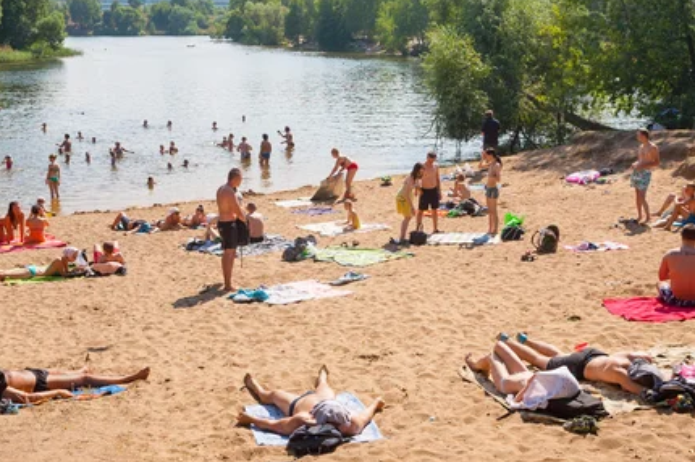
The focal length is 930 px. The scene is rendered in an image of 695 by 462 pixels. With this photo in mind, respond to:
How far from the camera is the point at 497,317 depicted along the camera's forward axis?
11.4 meters

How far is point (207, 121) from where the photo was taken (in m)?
47.8

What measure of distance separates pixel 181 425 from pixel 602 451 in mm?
3648

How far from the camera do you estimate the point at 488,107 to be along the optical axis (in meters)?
32.5

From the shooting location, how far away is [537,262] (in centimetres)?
1424

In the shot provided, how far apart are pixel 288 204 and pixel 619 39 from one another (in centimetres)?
1231

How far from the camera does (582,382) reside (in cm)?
863

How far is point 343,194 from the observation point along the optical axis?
2291 centimetres

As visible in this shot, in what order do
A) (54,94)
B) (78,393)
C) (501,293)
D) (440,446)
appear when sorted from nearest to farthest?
(440,446) → (78,393) → (501,293) → (54,94)

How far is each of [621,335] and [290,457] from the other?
4.43m

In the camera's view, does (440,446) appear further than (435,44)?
No

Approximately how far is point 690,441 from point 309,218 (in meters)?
14.2

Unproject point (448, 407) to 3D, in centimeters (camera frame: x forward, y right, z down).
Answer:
(845, 91, 160)

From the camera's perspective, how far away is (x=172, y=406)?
8.90 metres

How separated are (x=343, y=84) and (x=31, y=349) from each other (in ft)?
189

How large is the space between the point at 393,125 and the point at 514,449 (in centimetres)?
3750

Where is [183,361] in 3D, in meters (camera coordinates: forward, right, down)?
(10.45, -1.84, 1.46)

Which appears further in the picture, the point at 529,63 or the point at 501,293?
the point at 529,63

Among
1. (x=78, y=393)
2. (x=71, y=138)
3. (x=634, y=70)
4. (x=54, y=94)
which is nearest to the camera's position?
(x=78, y=393)

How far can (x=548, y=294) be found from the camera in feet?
40.3

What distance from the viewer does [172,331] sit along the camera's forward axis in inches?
460

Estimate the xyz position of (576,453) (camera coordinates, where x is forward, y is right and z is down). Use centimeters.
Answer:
(715, 175, 170)

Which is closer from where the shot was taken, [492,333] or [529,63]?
[492,333]
